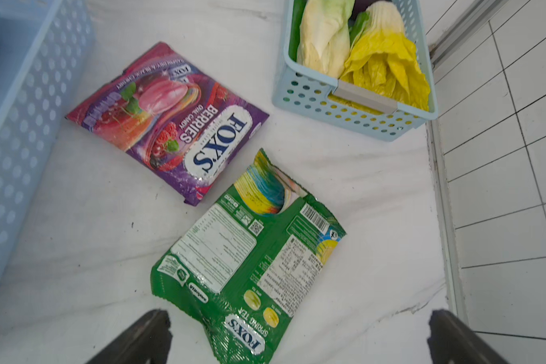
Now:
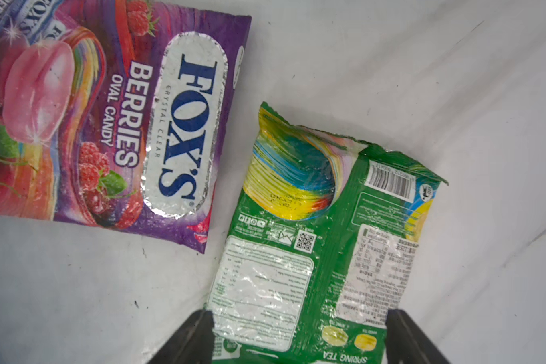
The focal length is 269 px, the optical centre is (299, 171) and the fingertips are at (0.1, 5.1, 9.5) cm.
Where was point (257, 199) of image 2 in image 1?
[239, 191]
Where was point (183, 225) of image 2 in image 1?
[193, 184]
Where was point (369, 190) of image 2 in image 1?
[301, 216]
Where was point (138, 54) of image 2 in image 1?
[214, 103]
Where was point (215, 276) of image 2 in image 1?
[195, 222]
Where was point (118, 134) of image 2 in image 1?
[189, 126]
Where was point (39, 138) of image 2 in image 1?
[151, 111]
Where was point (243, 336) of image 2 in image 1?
[194, 267]
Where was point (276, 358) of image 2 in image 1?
[204, 303]
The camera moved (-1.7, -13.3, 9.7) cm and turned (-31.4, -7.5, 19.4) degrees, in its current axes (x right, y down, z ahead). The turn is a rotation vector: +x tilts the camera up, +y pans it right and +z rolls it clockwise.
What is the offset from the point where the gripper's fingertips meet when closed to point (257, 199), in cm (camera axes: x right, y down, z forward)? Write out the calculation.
Same point in image 1: (239, 191)
Lens distortion: small
With the camera's turn undone = (239, 191) rotated by (31.4, 7.5, -19.4) degrees = (255, 53)
Parallax in y = 53 - 199 = -146 px
Pixels from centre = 53 - 171 = -118 px
Depth = (focal length · move down - pixels from centre · move ahead) / parallax = (269 · (-13.3) - (-118) · 9.7) / (-146) = (-3577.7 - (-1144.6)) / (-146) = -2433.1 / (-146) = 16.7 cm
Right of the camera = (x - centre x) · depth / focal length = (257 - 299) · 16.7 / 269 = -2.6 cm
Down from the camera = (y - centre y) · depth / focal length = (199 - 171) · 16.7 / 269 = 1.7 cm
From the fingertips = (right, down, depth) - fingertips = (-2.6, 1.7, 16.7) - (0.1, 5.1, 9.5) = (-2.7, -3.4, 7.2) cm
Would the fingertips close on that exact spot? no
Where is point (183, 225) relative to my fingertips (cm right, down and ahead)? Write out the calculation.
Same point in image 1: (193, 184)
Lens distortion: small
With the camera's turn undone = (193, 184) rotated by (31.4, 7.5, -19.4) degrees = (209, 63)
Parallax in y = 63 - 225 = -162 px
Pixels from centre = 63 - 171 = -108 px
Depth = (focal length · move down - pixels from centre · move ahead) / parallax = (269 · (-13.3) - (-108) · 9.7) / (-162) = (-3577.7 - (-1047.6)) / (-162) = -2530.1 / (-162) = 15.6 cm
Right of the camera ≈ -6.7 cm
Down from the camera ≈ 2.9 cm
From the fingertips = (right, down, depth) - fingertips = (-6.7, 2.9, 15.6) - (0.1, 5.1, 9.5) = (-6.8, -2.2, 6.1) cm
Would the fingertips close on that exact spot? no
